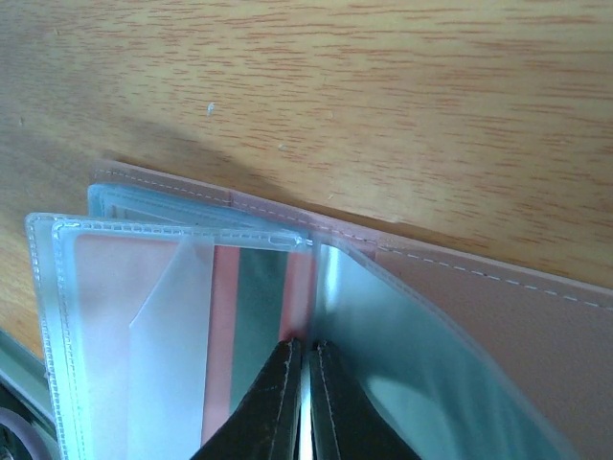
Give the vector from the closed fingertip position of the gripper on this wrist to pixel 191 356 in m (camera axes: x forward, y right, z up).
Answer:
(0.001, -0.029, 0.001)

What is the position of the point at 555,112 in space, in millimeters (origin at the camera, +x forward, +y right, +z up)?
(61, 41, 19)

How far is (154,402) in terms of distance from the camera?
0.099 metres

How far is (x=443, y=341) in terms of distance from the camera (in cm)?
7.6

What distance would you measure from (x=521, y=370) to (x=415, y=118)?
0.172 feet

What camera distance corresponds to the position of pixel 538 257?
0.220 feet

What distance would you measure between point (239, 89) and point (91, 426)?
0.097m

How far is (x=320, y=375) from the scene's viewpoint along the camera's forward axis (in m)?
0.076

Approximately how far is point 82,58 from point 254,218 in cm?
8.2

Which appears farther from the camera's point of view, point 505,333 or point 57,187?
point 57,187

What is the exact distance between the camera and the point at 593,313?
0.064 metres

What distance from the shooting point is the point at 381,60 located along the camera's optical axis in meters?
0.073

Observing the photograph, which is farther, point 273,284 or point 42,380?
point 42,380

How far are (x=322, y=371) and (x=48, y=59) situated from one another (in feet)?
0.456

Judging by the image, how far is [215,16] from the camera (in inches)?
3.56

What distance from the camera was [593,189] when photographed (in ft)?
0.199

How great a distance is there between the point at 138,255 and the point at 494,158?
0.257ft

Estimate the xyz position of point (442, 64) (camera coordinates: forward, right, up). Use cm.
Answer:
(6.8, 2.5, 2.9)

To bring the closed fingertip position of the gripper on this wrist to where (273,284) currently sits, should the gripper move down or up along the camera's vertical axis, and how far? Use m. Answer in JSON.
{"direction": "up", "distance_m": 0.021}

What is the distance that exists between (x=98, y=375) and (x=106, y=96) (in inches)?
3.28

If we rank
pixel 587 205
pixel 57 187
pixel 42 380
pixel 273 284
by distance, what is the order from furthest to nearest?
pixel 42 380, pixel 57 187, pixel 273 284, pixel 587 205

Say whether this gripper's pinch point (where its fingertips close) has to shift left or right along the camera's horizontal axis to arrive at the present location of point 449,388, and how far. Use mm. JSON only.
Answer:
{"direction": "right", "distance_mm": 29}

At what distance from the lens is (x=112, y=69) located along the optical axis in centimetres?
11.4

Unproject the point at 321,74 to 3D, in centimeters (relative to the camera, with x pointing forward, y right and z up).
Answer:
(8.0, 0.4, 3.3)

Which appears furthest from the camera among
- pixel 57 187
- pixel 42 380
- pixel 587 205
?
pixel 42 380

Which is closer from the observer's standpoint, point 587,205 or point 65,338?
point 587,205

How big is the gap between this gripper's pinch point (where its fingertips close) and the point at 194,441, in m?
0.039
